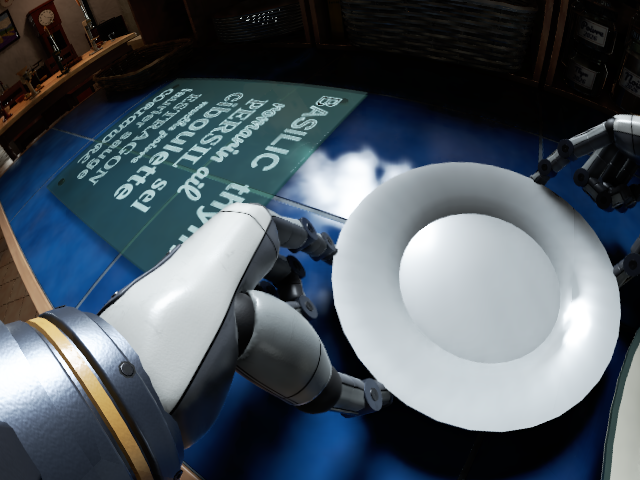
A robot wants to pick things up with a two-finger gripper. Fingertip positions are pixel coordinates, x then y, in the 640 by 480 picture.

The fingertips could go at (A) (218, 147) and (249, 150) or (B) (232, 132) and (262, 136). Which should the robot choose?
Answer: A

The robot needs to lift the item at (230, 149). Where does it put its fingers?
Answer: [[220, 147], [244, 152]]

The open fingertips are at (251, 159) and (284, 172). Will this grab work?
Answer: Yes

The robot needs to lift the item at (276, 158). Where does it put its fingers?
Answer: [[249, 162], [285, 169]]

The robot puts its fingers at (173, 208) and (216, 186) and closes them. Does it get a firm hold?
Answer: Yes

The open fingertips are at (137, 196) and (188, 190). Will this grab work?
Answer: No

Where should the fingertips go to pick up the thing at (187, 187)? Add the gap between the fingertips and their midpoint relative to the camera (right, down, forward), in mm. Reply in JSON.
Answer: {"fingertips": [[165, 192], [226, 181]], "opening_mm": 74, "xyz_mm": [-132, -56, 321]}

